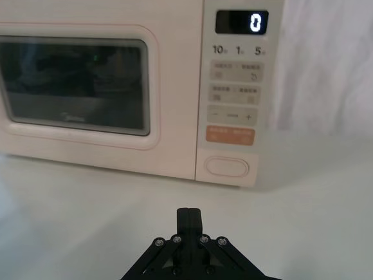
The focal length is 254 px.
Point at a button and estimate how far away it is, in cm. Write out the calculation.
Pixel: (227, 166)
Edge pixels: (204, 165), (249, 168)
Size in pixels = √((249 − 204)² + (168 − 165)²) = 45 px
Physical size ≈ 5.7 cm
Depth = focal length × physical size ÷ size in pixels = 254 × 5.7 ÷ 45 = 32.2 cm
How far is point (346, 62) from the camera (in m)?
0.533
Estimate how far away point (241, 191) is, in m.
0.351
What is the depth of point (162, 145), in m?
0.336
